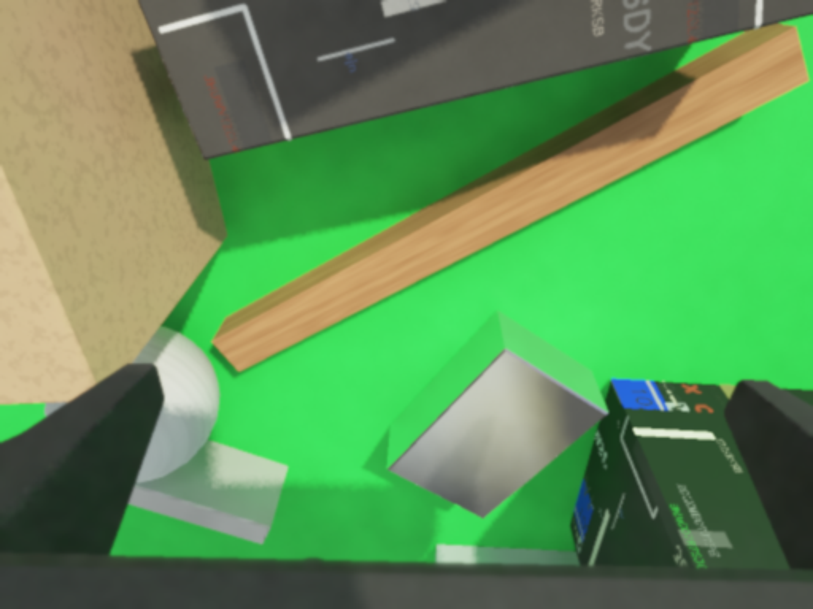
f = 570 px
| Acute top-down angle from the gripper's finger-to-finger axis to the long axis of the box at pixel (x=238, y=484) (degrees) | 22 |
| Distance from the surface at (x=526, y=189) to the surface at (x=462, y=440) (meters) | 0.096 |
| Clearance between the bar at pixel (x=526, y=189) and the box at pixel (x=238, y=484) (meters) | 0.057 |
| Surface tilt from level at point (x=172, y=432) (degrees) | 50 |
